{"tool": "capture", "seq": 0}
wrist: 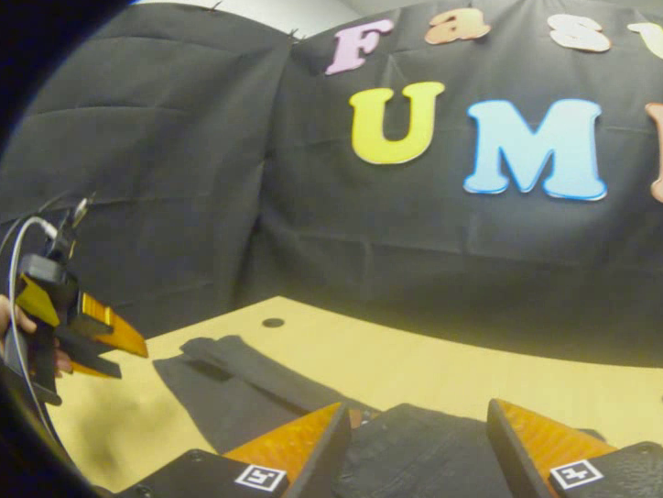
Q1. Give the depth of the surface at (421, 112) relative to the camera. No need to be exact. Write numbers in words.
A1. sixty-six centimetres

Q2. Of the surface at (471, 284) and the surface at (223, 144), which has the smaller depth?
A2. the surface at (471, 284)

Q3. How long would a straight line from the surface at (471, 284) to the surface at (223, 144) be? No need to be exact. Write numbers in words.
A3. ninety-three centimetres

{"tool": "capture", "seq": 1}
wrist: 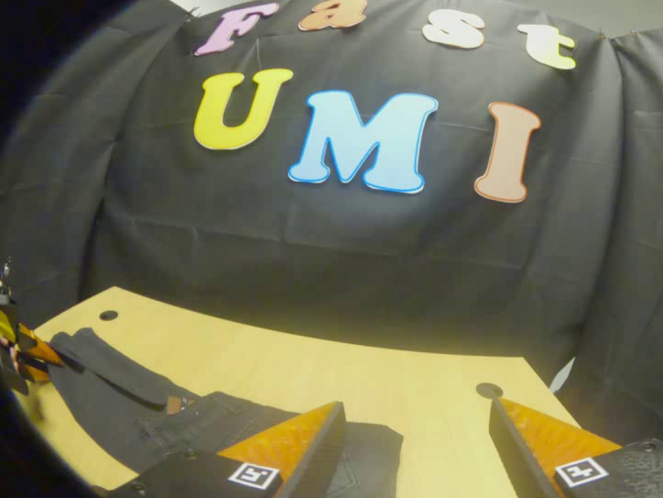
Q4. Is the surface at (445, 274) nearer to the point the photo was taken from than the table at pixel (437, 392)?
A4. no

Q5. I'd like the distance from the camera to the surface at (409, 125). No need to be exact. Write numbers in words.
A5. sixty centimetres

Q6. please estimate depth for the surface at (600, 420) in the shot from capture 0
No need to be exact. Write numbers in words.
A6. twenty centimetres

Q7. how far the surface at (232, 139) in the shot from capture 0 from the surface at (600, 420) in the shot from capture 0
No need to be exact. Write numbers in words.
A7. one hundred twenty-four centimetres

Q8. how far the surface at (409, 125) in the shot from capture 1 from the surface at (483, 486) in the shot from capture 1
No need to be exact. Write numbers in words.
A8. seventy-six centimetres

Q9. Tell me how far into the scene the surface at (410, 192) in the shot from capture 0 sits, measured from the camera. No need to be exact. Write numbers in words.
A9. sixty-eight centimetres

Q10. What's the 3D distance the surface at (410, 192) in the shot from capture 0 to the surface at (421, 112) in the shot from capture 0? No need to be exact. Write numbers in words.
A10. twenty-five centimetres

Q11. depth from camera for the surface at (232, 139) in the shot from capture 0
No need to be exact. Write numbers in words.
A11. ninety-five centimetres

